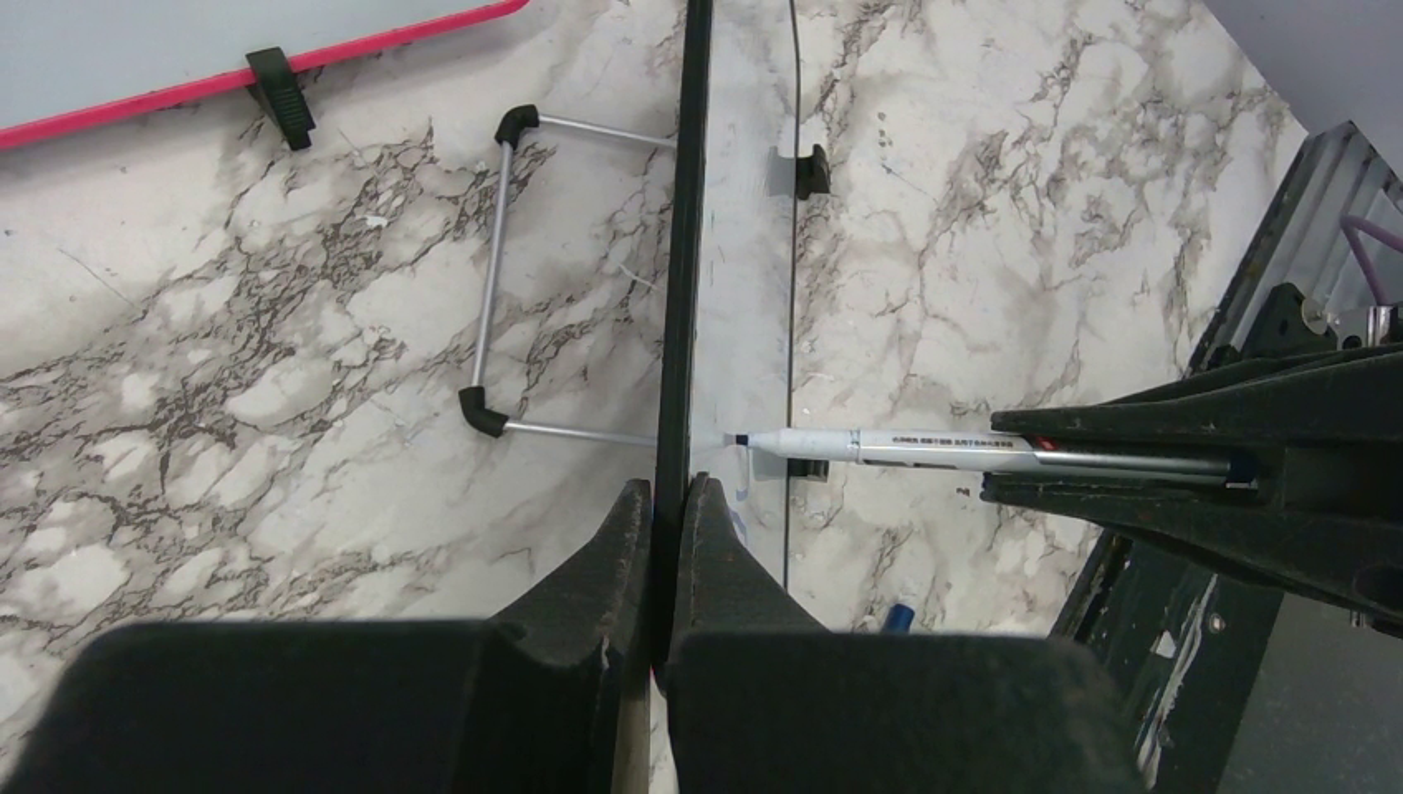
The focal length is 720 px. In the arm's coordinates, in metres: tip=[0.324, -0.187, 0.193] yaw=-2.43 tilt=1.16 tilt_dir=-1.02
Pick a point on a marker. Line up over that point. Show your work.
Marker: at (1001, 454)
Going straight down, the gripper lands at: (549, 550)
Error right in the picture ≈ 0.093 m
Error up in the picture ≈ 0.016 m
Picture right, in the arm's axes = (cos(yaw), sin(yaw)) = (cos(-2.43), sin(-2.43)) = (-0.757, -0.653)
Picture up, in the arm's axes = (-sin(yaw), cos(yaw)) = (0.653, -0.757)
Move = error right * picture right + error up * picture up = 0.093 * (-0.757, -0.653) + 0.016 * (0.653, -0.757) = (-0.060, -0.073) m
Target = tip + move = (0.324, -0.187) + (-0.060, -0.073) = (0.264, -0.260) m
Distance to move = sqrt((-0.060)^2 + (-0.073)^2) = 0.094 m
Lined up to begin with (within 0.02 m)? 0.094 >= 0.02, so no
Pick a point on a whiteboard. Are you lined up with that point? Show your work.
Whiteboard: at (105, 58)
Going straight down, the gripper lands at: (549, 550)
Error right in the picture ≈ -0.172 m
Error up in the picture ≈ 0.164 m
Picture right, in the arm's axes = (cos(yaw), sin(yaw)) = (cos(-2.43), sin(-2.43)) = (-0.757, -0.653)
Picture up, in the arm's axes = (-sin(yaw), cos(yaw)) = (0.653, -0.757)
Move = error right * picture right + error up * picture up = -0.172 * (-0.757, -0.653) + 0.164 * (0.653, -0.757) = (0.237, -0.012) m
Target = tip + move = (0.324, -0.187) + (0.237, -0.012) = (0.561, -0.199) m
Distance to move = sqrt(0.237^2 + (-0.012)^2) = 0.237 m
Lined up (within 0.02 m)? 0.237 >= 0.02, so no
